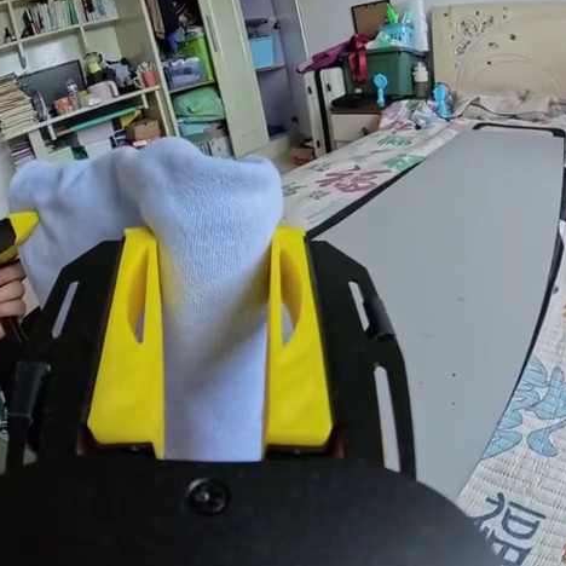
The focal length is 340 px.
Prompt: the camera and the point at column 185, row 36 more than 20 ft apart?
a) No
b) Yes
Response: a)

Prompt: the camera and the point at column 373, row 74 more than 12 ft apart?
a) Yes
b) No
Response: b)

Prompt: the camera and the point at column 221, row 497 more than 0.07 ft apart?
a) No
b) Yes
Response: b)

